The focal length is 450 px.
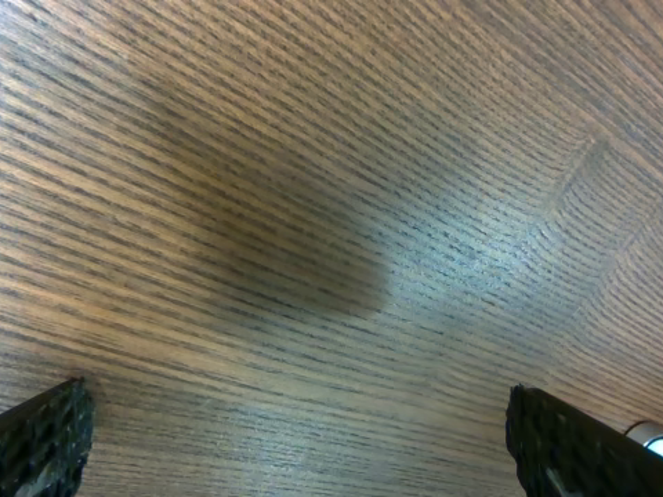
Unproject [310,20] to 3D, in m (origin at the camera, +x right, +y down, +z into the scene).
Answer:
(-0.004, -0.043, 0.084)

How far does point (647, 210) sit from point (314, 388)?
0.363ft

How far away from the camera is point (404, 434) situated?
13.5cm

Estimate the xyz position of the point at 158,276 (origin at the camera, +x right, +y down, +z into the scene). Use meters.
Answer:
(-0.036, 0.006, 0.091)

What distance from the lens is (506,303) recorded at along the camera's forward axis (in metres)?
0.130

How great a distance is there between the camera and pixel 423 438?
139 mm

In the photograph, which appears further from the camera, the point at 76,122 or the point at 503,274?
the point at 503,274

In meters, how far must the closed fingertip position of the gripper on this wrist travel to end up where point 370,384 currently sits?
0.033

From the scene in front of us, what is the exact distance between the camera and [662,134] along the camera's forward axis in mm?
128

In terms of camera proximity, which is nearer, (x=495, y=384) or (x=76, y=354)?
(x=76, y=354)

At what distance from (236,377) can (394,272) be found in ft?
0.151

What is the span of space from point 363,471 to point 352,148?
0.097m

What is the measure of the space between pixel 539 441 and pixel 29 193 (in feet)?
0.350

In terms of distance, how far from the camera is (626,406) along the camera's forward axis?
17.4 centimetres

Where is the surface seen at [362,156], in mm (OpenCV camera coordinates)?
(6, -20, 97)

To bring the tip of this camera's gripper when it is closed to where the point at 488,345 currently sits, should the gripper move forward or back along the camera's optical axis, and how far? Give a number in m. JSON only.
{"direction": "forward", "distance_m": 0.039}

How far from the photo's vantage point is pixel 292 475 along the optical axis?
0.412 ft

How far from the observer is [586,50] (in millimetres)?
109

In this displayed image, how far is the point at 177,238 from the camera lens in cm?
8.9

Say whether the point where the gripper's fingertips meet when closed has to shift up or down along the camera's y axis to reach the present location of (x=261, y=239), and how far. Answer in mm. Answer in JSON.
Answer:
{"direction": "up", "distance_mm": 36}

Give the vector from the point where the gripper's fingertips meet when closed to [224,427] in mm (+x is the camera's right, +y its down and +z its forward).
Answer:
(-21, 11, 16)

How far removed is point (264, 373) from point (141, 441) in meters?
0.033

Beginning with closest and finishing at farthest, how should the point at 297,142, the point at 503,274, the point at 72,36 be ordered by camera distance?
the point at 72,36
the point at 297,142
the point at 503,274

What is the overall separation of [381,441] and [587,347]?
0.249 feet

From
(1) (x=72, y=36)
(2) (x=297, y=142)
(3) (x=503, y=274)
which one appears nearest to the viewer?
(1) (x=72, y=36)

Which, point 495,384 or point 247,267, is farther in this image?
point 495,384

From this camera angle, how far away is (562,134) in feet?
0.377
